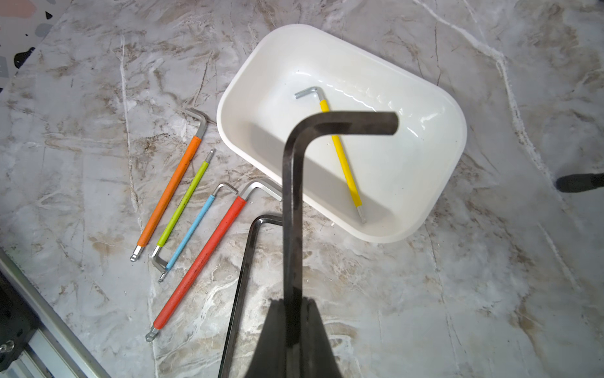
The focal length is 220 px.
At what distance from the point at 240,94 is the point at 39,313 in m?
0.396

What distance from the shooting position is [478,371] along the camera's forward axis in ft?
0.766

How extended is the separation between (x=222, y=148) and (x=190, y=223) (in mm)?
106

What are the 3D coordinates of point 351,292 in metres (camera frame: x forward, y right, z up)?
(0.259, 0.056, -0.112)

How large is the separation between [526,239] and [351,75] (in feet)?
0.864

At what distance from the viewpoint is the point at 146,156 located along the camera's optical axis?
321mm

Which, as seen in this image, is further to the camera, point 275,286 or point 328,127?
point 275,286

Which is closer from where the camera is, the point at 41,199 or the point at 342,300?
the point at 342,300

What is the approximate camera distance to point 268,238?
280 mm

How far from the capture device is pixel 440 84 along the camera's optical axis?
0.292m

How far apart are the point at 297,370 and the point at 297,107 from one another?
28.2cm

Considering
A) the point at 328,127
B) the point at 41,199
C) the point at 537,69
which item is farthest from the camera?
the point at 41,199

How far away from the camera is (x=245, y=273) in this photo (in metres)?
0.268

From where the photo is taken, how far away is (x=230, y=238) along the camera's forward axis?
285 millimetres

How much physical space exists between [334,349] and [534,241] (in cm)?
24.7

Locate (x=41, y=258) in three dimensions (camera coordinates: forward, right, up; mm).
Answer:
(308, -384, -95)

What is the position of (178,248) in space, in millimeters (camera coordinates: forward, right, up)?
(283, -164, -73)

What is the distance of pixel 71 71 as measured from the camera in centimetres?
36.8

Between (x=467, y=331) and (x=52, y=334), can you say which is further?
(x=52, y=334)

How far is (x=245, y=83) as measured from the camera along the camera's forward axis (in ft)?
0.873

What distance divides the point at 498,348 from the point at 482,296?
0.153ft

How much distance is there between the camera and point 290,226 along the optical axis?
85 mm

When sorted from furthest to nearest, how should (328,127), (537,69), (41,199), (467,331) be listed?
1. (41,199)
2. (537,69)
3. (467,331)
4. (328,127)
